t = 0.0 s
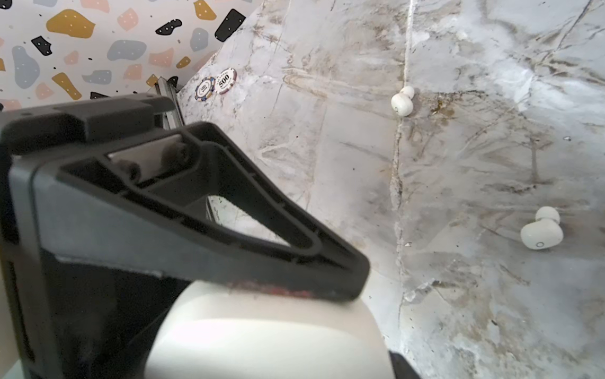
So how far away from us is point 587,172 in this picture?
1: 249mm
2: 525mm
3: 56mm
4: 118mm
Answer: 1
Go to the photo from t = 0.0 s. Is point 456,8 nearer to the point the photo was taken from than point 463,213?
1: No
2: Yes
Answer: 1
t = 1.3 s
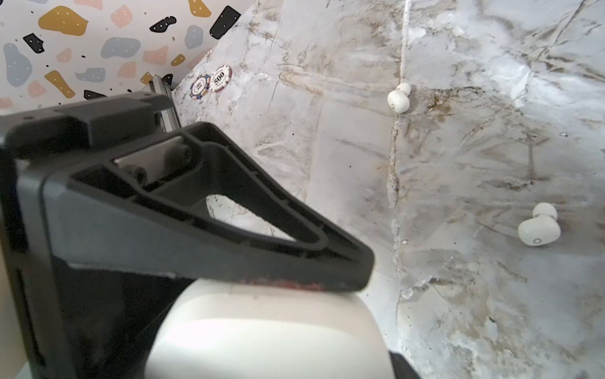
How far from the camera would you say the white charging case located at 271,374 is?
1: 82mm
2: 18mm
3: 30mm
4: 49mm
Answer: 1
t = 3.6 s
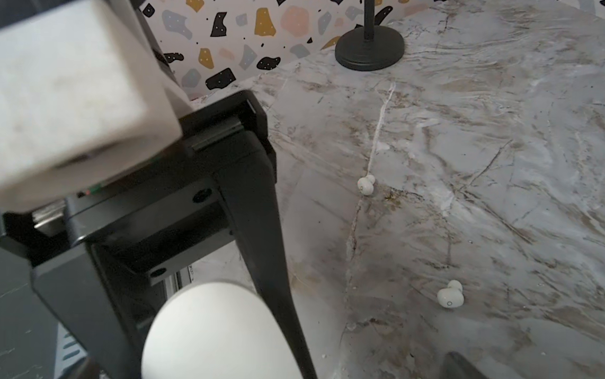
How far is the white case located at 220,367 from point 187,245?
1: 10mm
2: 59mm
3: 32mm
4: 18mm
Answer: 2
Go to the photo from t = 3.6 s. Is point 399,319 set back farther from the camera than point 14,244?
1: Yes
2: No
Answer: 1
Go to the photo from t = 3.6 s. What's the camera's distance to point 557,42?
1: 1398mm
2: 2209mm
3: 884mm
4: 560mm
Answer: 4
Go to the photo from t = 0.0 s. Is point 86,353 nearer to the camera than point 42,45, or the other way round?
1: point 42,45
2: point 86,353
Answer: 2
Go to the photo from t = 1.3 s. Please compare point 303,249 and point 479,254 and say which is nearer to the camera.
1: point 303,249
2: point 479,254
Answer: 1
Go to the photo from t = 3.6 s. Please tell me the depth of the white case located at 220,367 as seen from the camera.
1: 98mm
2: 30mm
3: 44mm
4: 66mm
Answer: 1
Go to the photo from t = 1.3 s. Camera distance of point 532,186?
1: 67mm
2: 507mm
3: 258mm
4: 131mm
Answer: 3
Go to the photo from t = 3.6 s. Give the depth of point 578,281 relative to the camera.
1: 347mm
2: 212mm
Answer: 1
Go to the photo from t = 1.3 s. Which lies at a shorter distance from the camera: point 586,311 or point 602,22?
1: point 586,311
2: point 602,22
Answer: 1
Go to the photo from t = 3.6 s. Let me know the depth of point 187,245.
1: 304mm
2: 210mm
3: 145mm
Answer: 3
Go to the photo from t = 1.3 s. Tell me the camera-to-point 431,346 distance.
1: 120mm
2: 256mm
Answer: 2
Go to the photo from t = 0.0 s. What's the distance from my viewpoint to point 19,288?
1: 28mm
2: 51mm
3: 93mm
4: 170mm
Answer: 3
